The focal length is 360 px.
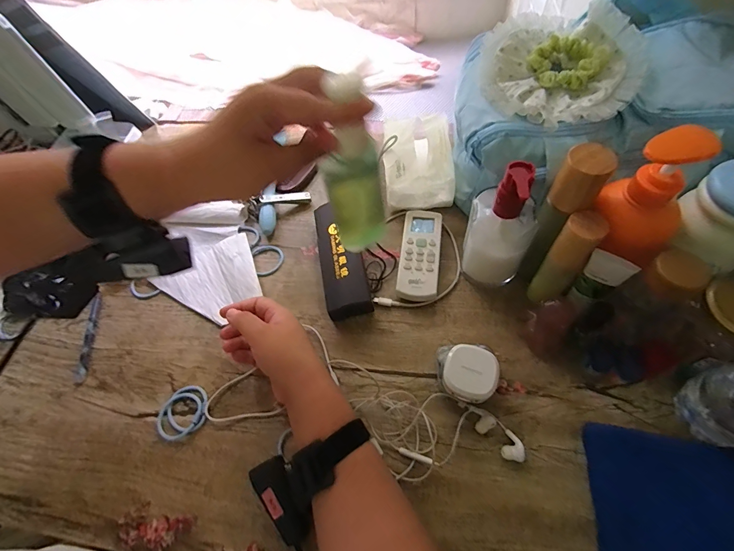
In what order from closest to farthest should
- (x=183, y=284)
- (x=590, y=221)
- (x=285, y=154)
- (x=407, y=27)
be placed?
(x=285, y=154), (x=590, y=221), (x=183, y=284), (x=407, y=27)

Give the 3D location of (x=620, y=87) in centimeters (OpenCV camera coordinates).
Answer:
(24.2, -18.0, 34.8)

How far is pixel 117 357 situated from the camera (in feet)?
1.450

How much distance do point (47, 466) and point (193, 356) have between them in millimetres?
175

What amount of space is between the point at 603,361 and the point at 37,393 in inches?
25.01

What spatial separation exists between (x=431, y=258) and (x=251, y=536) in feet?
1.122

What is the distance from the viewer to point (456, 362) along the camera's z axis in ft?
1.170

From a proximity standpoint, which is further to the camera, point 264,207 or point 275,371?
point 264,207

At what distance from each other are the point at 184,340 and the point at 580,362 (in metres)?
0.452

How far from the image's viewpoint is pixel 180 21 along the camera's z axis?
3.748 feet

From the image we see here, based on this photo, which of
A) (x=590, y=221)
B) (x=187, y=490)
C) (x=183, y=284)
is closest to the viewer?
(x=590, y=221)

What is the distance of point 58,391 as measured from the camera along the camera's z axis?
1.396 ft

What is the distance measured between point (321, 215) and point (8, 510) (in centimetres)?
44.6

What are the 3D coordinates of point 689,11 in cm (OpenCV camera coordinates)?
(33.8, -27.6, 38.1)

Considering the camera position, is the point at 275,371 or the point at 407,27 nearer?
the point at 275,371

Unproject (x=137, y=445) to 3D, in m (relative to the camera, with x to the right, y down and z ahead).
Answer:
(-0.242, 0.179, 0.385)

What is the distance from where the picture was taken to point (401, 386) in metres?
0.394

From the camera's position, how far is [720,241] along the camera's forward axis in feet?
1.054

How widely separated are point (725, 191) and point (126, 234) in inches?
19.09

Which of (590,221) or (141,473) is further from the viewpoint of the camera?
(141,473)

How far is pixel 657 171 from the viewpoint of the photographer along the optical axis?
0.300 m

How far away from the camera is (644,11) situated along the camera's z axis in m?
0.395

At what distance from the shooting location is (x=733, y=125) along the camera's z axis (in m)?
0.329
